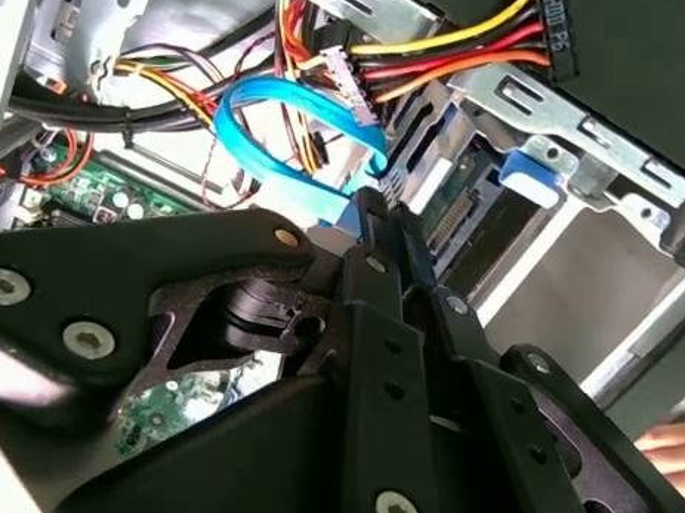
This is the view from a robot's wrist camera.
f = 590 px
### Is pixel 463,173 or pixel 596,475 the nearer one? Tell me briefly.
Pixel 596,475, by the look of it.

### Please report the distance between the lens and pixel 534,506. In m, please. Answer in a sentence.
It's 0.074 meters away.

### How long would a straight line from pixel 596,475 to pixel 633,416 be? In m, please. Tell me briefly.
About 0.096 meters.

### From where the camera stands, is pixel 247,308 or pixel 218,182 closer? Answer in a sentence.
The nearer one is pixel 247,308.

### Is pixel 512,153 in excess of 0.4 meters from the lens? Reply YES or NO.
NO.

